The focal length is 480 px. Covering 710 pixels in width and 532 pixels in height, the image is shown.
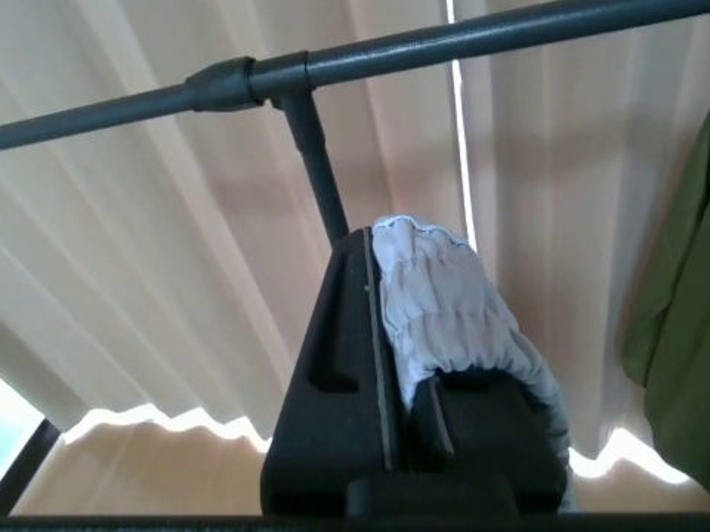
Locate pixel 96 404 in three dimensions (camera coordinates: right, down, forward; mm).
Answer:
(-805, 431, 1464)

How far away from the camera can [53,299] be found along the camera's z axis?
1076 mm

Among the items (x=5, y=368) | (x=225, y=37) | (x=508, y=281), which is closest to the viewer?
(x=225, y=37)

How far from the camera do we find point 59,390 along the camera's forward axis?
1407mm

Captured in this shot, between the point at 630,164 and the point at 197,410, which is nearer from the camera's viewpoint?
the point at 630,164

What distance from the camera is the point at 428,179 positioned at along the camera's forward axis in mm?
698

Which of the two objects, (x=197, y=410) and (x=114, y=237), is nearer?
(x=114, y=237)

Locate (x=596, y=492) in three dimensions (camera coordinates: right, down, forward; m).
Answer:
(0.533, 0.501, 1.054)

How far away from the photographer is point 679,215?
503mm

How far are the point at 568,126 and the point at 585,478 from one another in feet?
2.77

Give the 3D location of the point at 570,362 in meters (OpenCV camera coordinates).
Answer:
(0.418, 0.189, 0.935)

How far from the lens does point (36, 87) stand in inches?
26.74

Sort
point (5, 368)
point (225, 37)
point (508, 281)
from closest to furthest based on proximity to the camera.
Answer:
point (225, 37) → point (508, 281) → point (5, 368)

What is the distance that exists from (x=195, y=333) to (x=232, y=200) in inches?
17.05

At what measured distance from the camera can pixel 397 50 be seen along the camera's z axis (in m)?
0.28

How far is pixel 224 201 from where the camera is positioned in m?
0.80

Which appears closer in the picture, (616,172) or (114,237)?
(616,172)

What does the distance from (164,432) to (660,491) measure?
132.8cm

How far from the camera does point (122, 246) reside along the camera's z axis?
0.91 m

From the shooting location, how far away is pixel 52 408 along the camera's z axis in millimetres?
1406

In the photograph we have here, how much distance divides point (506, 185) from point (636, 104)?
0.18 m

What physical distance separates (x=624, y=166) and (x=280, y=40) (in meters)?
0.47

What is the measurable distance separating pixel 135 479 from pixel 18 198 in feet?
3.03
